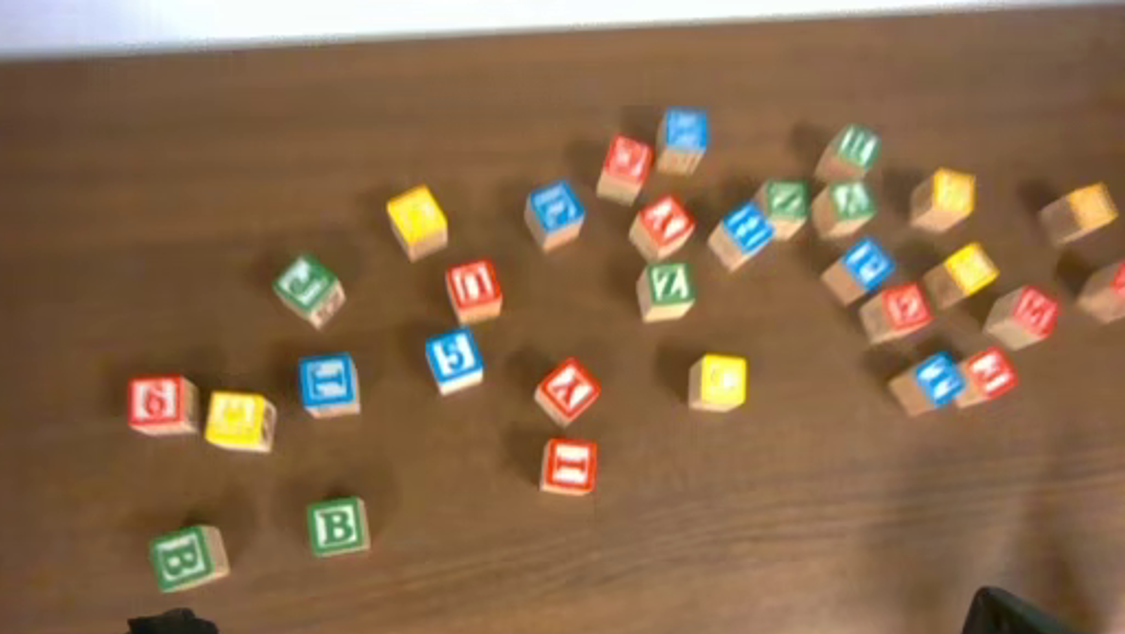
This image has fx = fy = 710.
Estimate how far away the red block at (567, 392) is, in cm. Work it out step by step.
Physical size: about 3.7 cm
Edges: (547, 413), (587, 373)
Size in pixels = sqrt((587 - 547)^2 + (413 - 373)^2) = 57 px
Depth = focal length * physical size / size in pixels = 710 * 3.7 / 57 = 46.1 cm
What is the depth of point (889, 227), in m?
0.56
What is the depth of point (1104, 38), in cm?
63.6
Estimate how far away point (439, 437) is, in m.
0.47
